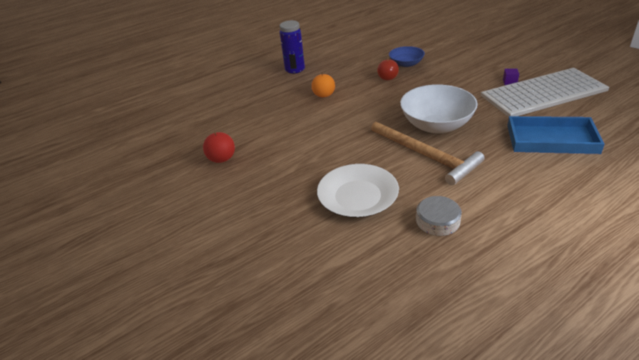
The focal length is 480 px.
[request] hey which is further back, the keyboard at pixel [543, 92] or the plate at pixel [358, 190]
[reply] the keyboard
[request] Can you tell me which is farther away, the bowl at pixel [438, 108] or pixel [106, 268]?
[reply] the bowl at pixel [438, 108]
[request] need distance pixel [63, 18] to the plate at pixel [358, 190]
Report lengths in metres.
[reply] approx. 1.81m
